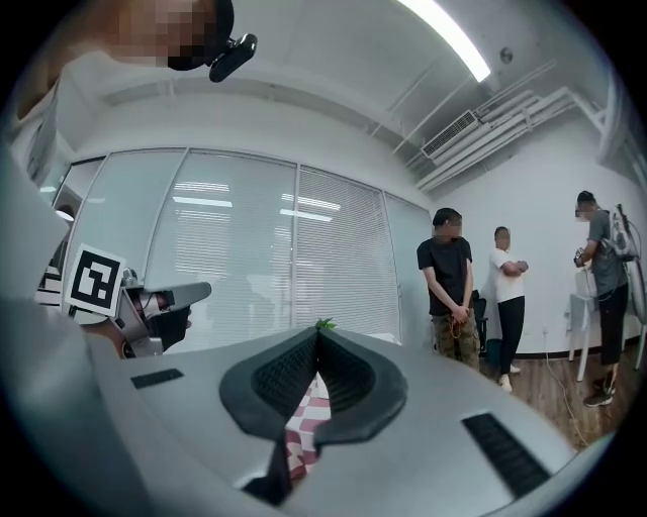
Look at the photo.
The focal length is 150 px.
Input: Looking at this photo, what's the depth of the point at (237, 331)?
[A] 49.4 cm
[B] 87.8 cm
Output: [B] 87.8 cm
Input: Looking at this photo, what's the depth of the point at (317, 244)?
[A] 412.6 cm
[B] 125.8 cm
[C] 747.1 cm
[D] 227.8 cm
Output: [B] 125.8 cm
Input: Looking at this photo, what's the depth of the point at (342, 244)?
[A] 134.9 cm
[B] 219.4 cm
Output: [A] 134.9 cm
